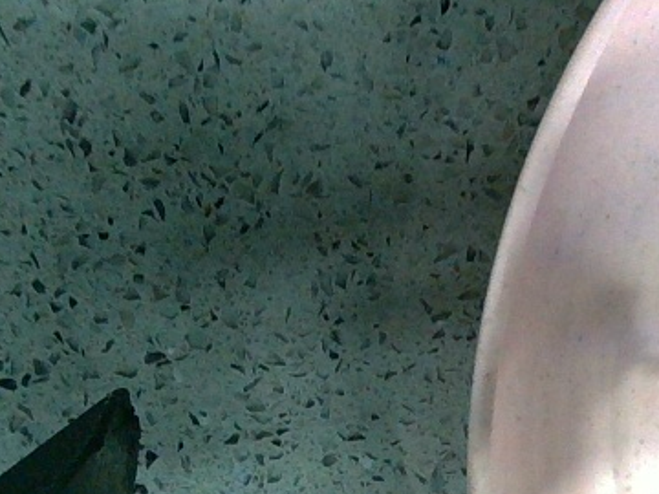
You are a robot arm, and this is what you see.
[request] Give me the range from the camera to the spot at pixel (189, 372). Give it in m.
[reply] 0.11 meters
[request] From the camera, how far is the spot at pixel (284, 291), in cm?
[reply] 11 centimeters
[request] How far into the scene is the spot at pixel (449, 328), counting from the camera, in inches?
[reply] 5 inches
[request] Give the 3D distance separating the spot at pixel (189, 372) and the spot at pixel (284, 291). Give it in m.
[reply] 0.02 meters
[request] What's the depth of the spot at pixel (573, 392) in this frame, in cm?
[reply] 11 centimeters
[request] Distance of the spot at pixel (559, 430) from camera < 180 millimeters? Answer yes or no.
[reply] yes
